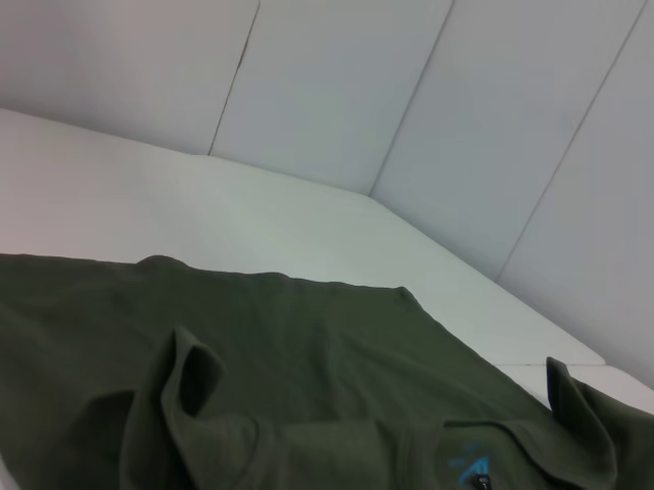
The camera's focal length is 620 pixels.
So is the spot at pixel x=284, y=147 further from the camera than 200 cm, would you say? no
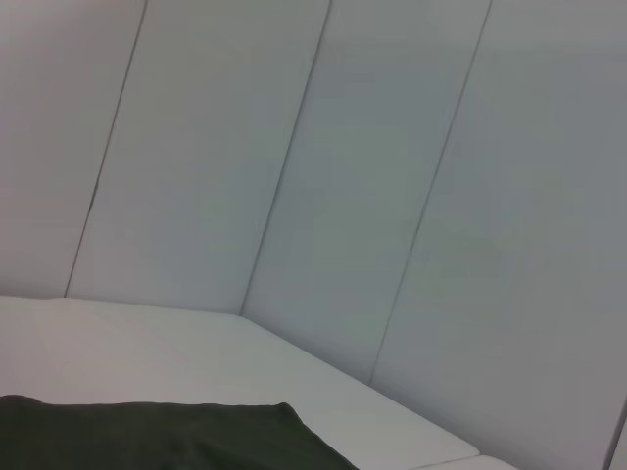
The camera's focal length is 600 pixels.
So is the spot at pixel x=125, y=235 further from the camera than 300 cm, would you say? no
